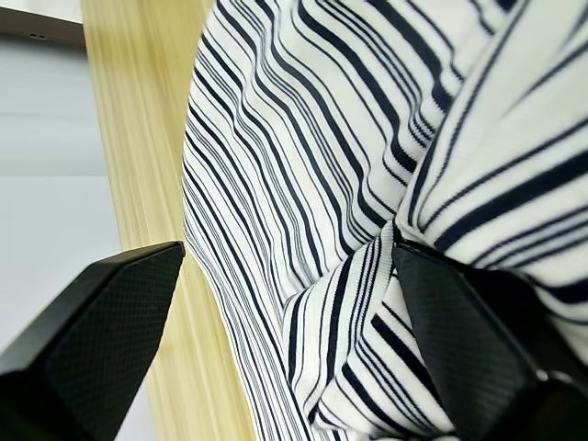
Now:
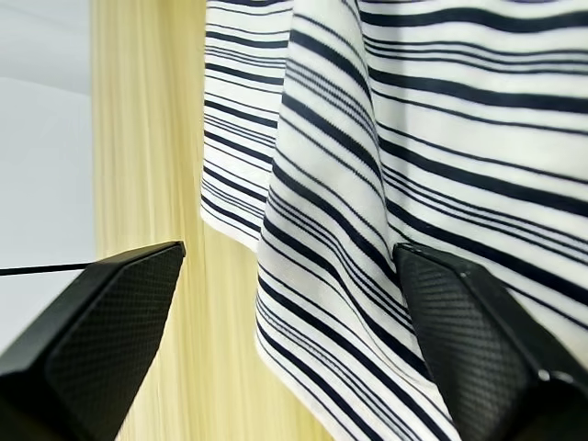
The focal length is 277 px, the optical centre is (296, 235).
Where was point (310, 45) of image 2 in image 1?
moved
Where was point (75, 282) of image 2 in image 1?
on the gripper
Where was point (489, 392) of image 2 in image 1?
on the gripper
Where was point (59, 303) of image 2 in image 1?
on the gripper
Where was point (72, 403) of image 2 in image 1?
on the gripper
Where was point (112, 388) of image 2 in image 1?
on the gripper
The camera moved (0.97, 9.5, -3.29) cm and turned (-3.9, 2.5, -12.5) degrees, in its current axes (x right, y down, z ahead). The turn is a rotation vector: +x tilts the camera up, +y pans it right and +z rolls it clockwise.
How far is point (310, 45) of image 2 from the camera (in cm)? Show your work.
In image 1: it moved, so can't triangulate
Estimated depth ≈ 9.3 cm
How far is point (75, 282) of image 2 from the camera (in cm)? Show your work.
In image 1: it moves with the camera, so can't triangulate
Estimated depth ≈ 6.2 cm
